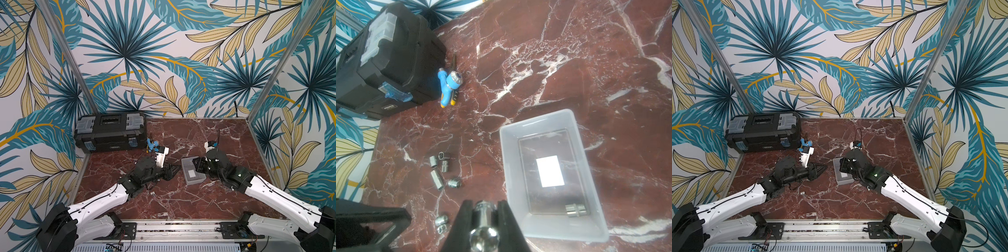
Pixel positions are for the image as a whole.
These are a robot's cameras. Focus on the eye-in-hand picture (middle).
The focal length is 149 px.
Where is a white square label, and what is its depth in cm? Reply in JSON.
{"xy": [549, 171], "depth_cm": 26.0}
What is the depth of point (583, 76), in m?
0.27
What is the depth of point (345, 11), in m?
0.57
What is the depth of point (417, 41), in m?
0.39
